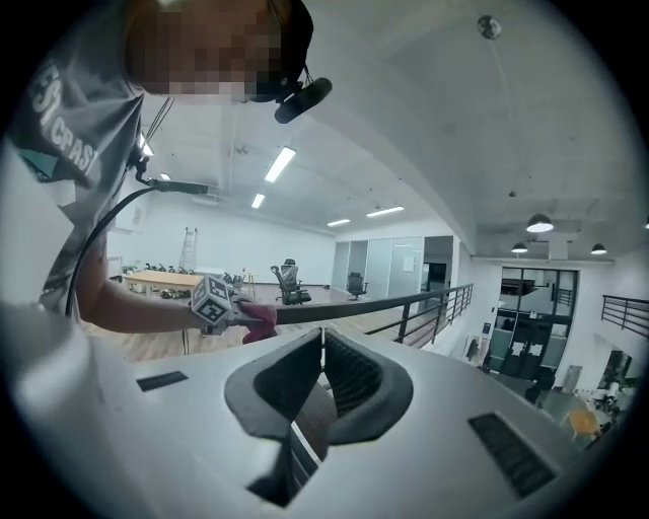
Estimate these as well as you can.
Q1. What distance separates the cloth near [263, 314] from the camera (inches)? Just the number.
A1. 14.9

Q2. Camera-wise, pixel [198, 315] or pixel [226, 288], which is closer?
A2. pixel [198, 315]

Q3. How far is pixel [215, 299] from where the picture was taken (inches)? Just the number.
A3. 10.7

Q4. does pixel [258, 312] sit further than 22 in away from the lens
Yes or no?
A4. no

